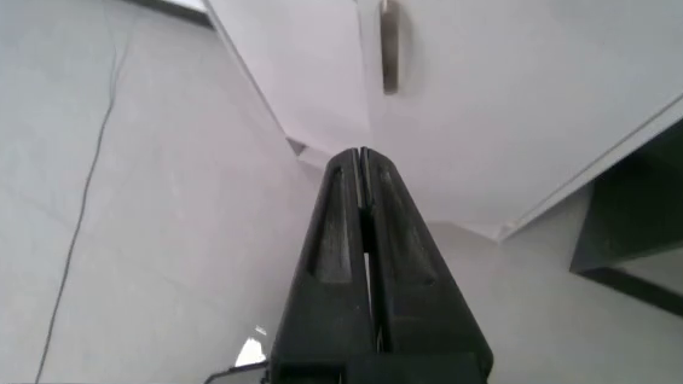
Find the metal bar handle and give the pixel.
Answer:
(389, 42)

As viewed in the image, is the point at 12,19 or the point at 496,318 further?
the point at 12,19

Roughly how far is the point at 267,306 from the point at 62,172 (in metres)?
0.776

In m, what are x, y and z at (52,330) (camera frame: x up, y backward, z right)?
(-0.386, -1.080, -0.805)

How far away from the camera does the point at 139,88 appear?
3.901ft

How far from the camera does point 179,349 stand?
1.011m

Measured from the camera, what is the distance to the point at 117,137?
117.1cm

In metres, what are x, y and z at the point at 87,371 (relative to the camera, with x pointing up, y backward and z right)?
(-0.478, -1.038, -0.676)

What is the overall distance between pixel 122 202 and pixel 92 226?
4.55 inches

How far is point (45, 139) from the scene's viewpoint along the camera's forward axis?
1222 millimetres

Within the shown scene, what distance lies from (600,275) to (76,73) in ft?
5.156

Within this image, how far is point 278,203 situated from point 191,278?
0.308 meters

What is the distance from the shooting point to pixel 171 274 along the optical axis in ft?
3.481

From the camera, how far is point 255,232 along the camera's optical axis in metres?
1.046

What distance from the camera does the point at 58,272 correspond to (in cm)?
111.7

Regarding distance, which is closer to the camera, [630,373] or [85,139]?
[630,373]

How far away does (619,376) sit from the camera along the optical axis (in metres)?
0.786
